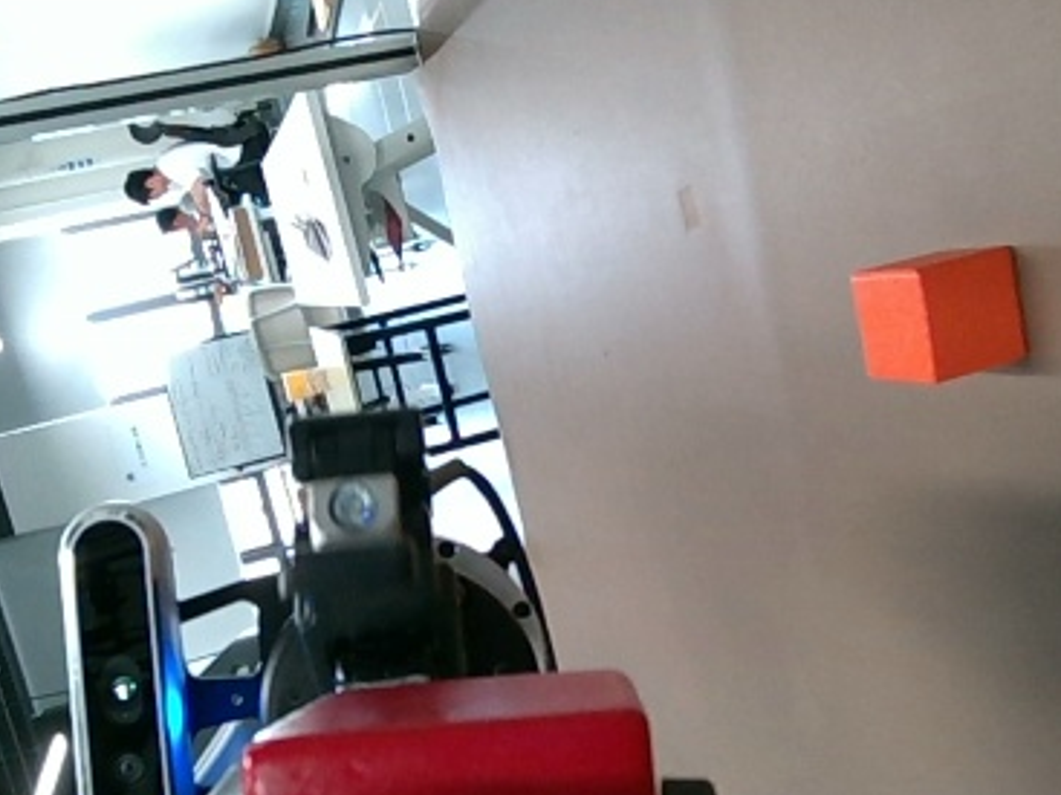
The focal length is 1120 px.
A gripper closing on the orange block at (941, 313) needs an opening of about 2.6 inches.
In camera coordinates, the orange block at (941, 313) has a depth of 18.2 inches.
